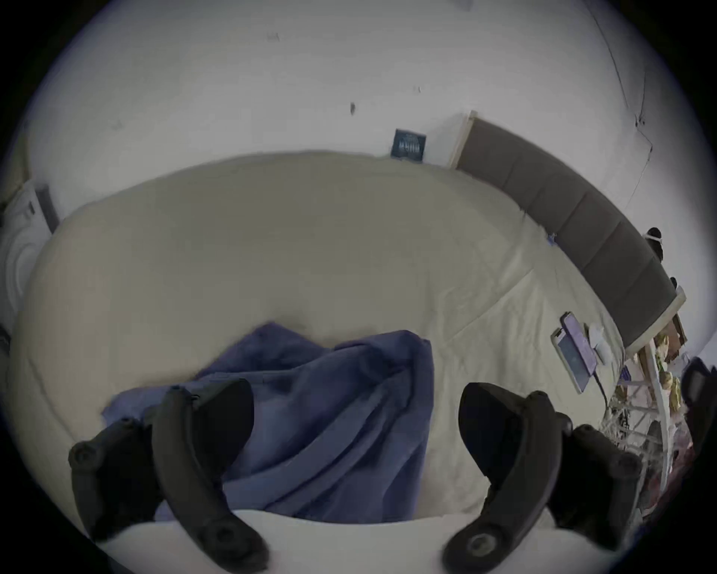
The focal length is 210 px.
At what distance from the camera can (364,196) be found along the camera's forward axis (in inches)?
17.68

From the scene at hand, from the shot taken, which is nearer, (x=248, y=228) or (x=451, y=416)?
(x=451, y=416)

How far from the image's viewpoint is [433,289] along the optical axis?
11.84 inches

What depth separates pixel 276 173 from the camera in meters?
0.48

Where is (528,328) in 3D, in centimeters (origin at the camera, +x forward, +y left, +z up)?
(29.2, -30.1, -7.1)

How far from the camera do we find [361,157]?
0.69 meters

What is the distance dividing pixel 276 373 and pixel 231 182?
18.77 inches

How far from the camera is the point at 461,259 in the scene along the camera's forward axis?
1.196ft

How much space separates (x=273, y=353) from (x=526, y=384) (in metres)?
0.34

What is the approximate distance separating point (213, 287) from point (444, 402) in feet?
1.00

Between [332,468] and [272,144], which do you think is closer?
[332,468]

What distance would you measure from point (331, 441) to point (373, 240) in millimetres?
291

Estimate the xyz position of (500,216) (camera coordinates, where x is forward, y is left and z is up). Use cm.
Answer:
(55.6, -45.1, 22.8)

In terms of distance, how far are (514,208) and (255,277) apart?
0.85m

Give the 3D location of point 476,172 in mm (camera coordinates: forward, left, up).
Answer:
(805, -556, 546)

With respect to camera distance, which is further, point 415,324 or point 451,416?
point 415,324

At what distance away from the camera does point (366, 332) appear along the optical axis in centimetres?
23.5

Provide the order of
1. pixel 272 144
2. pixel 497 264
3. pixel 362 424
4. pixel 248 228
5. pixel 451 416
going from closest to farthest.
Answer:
pixel 362 424, pixel 451 416, pixel 248 228, pixel 497 264, pixel 272 144

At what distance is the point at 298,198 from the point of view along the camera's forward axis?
1.298ft

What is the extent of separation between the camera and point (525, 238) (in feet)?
1.63

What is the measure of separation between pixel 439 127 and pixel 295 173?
81.7 centimetres

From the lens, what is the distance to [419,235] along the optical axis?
38.4 centimetres

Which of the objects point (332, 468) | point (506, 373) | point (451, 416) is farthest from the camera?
point (506, 373)
